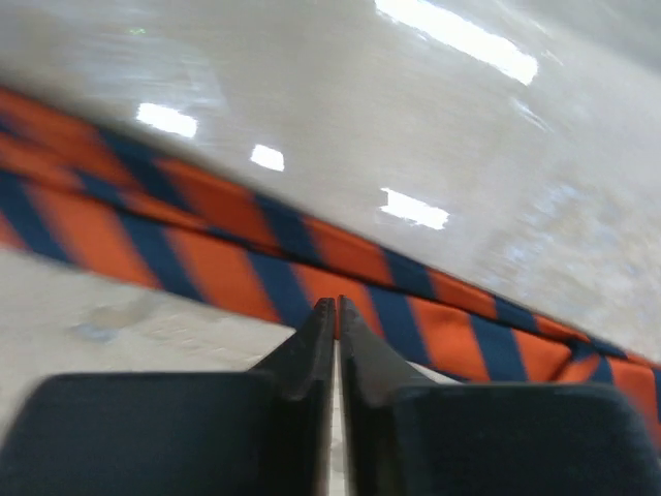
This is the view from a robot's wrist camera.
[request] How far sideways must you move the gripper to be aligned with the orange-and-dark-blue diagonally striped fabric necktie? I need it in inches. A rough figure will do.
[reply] Roughly 4 inches to the left.
